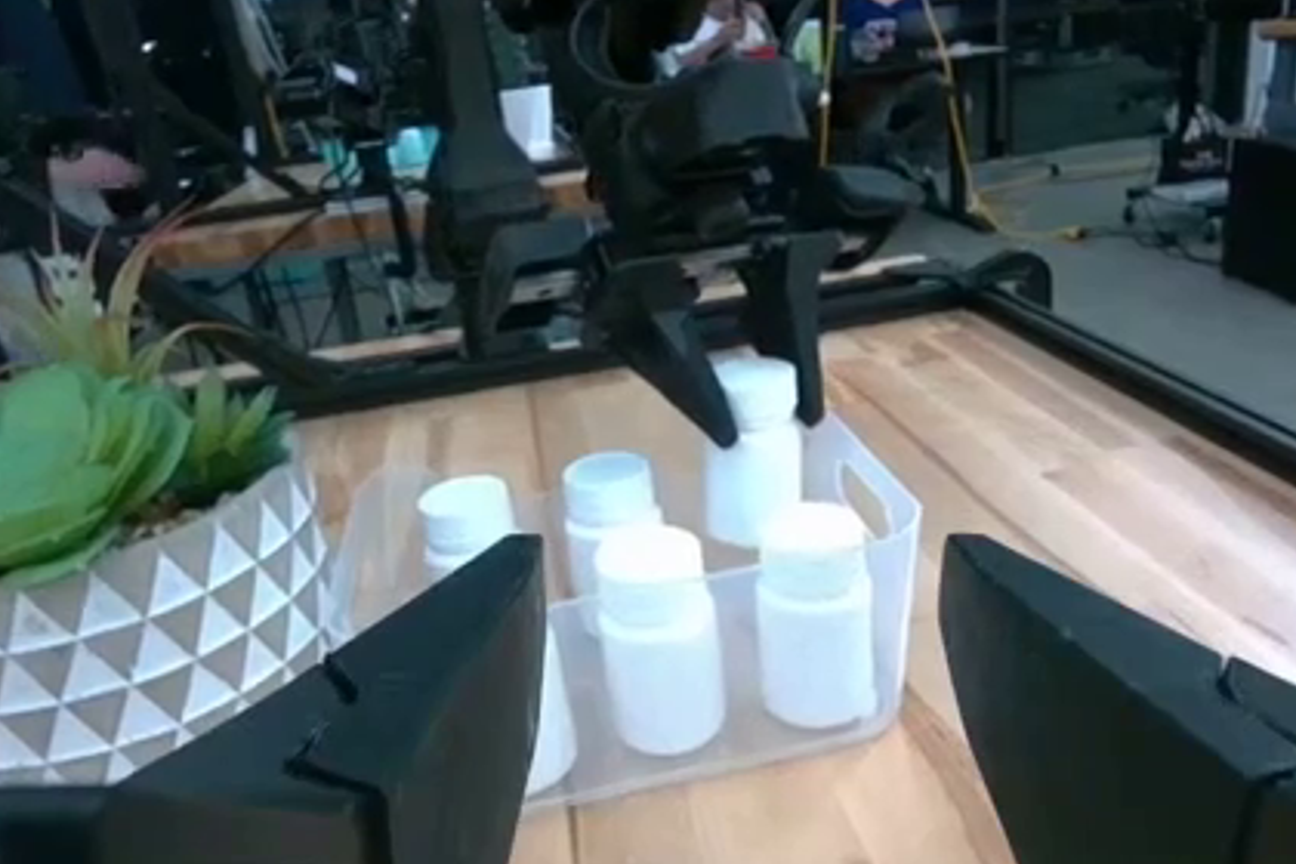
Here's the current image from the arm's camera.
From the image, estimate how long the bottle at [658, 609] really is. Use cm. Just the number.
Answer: 8
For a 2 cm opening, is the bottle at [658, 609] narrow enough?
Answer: No.
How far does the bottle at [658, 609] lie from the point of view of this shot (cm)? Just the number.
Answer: 31
